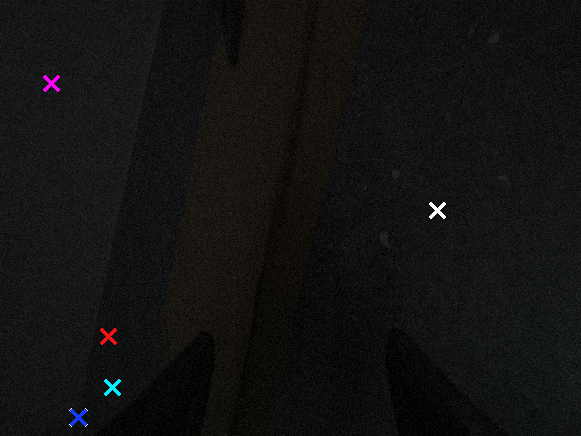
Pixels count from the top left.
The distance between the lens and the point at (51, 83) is 412 millimetres.
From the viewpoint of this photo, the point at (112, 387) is 460 millimetres away.
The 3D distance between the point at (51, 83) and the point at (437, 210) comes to 596 millimetres.
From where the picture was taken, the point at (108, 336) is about 487 millimetres away.
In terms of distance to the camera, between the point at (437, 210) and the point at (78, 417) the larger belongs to the point at (78, 417).
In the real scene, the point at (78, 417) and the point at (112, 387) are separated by 212 millimetres, point to point.
